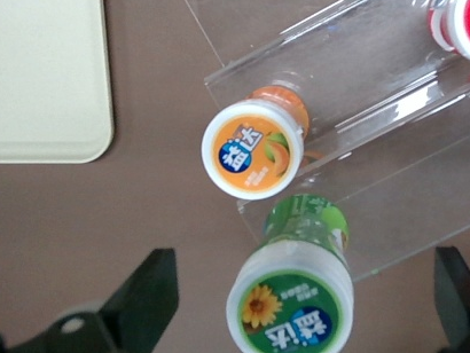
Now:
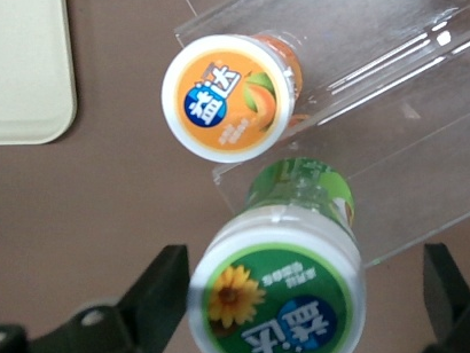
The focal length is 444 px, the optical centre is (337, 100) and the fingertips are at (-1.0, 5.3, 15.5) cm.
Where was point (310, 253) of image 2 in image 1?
[314, 277]
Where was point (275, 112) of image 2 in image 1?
[289, 163]
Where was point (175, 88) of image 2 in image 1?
[212, 142]
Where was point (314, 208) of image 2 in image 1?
[317, 242]
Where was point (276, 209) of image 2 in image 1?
[290, 244]
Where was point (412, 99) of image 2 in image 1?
[396, 142]
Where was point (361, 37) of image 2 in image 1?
[358, 88]
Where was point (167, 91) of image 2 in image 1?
[206, 143]
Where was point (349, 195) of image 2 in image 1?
[344, 224]
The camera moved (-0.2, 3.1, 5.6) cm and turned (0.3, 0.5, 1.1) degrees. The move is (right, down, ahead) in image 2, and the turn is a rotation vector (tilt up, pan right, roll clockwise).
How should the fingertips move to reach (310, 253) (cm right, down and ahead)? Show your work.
Same point in image 1: (314, 277)
Lens distortion: small
Without the rotation = (314, 277) rotated by (-0.3, -0.5, -1.1) degrees = (313, 280)
Disparity in y = 280 − 253 = 27 px
Pixels from centre = 280 − 100 = 180 px
Depth = (focal length × move down − pixels from centre × move ahead) / disparity = (444 × 3.1 − 180 × 5.6) / 27 = (1376.4 − 1008) / 27 = 368.4 / 27 = 13.6 cm
Right of the camera = (x − centre x) × depth / focal length = (310 − 337) × 13.6 / 444 = -0.8 cm
Down from the camera = (y − centre y) × depth / focal length = (253 − 100) × 13.6 / 444 = 4.7 cm
Offset = (right, down, depth) − fingertips = (-0.8, 4.7, 13.6) − (-1.0, 5.3, 15.5) = (0.2, -0.6, -1.9) cm
Between the fingers? yes
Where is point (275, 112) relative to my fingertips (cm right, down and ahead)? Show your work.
Same point in image 1: (289, 163)
Lens distortion: small
Without the rotation = (289, 163) rotated by (-0.3, -0.5, -1.1) degrees = (286, 166)
Disparity in y = 166 − 112 = 54 px
Pixels from centre = 166 − 100 = 66 px
Depth = (focal length × move down − pixels from centre × move ahead) / disparity = (444 × 3.1 − 66 × 5.6) / 54 = (1376.4 − 369.6) / 54 = 1006.8 / 54 = 18.6 cm
Right of the camera = (x − centre x) × depth / focal length = (275 − 337) × 18.6 / 444 = -2.6 cm
Down from the camera = (y − centre y) × depth / focal length = (112 − 100) × 18.6 / 444 = 0.5 cm
Offset = (right, down, depth) − fingertips = (-2.6, 0.5, 18.6) − (-1.0, 5.3, 15.5) = (-1.6, -4.8, 3.1) cm
Between the fingers? no
